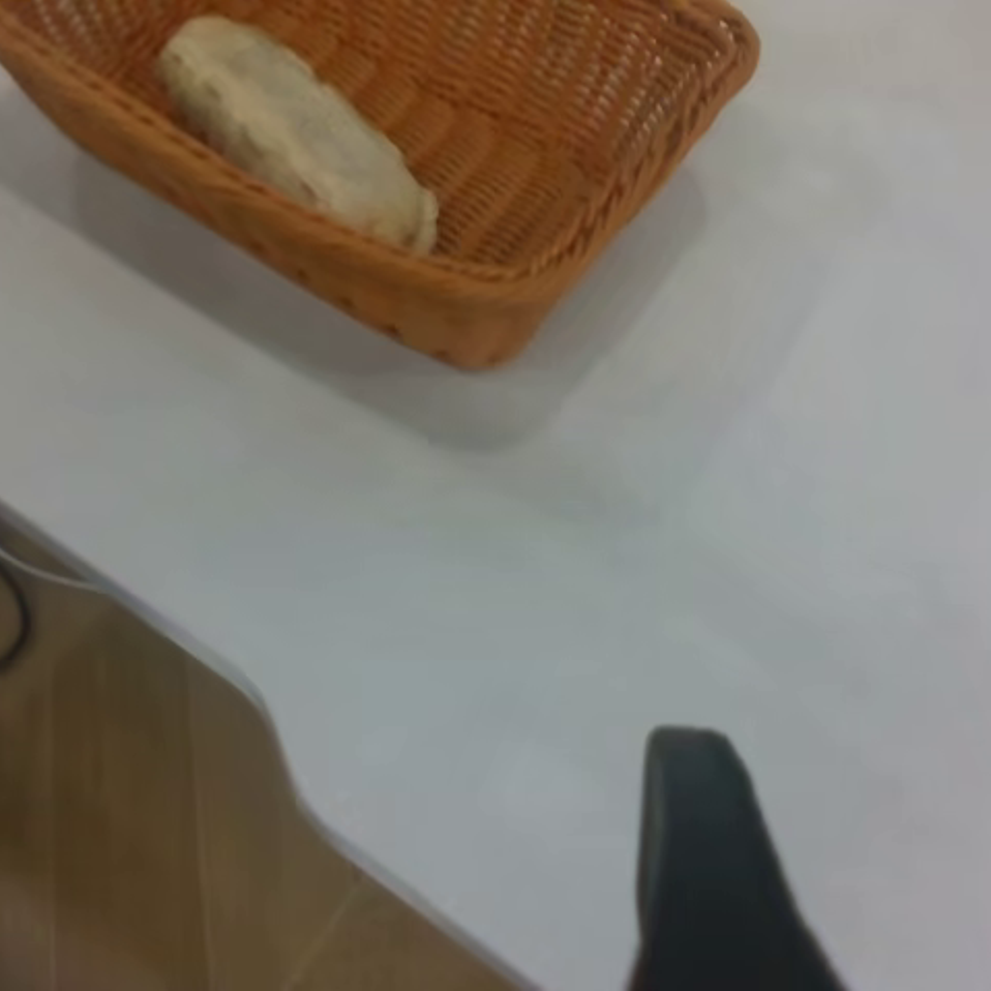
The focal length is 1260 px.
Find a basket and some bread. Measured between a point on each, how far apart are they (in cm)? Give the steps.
Basket: at (545, 112), depth ≈ 58.1 cm
Bread: at (247, 96), depth ≈ 51.3 cm
Difference in the image plane ≈ 12.8 cm
Depth difference = 58.1 - 51.3 = 6.8 cm
Straight-line distance = √(difference in the image plane² + depth difference²) = √(12.8² + 6.8²) = 14.5 cm
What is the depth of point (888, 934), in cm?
41.9
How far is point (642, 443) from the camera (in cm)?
51.3
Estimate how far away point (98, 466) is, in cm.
49.0
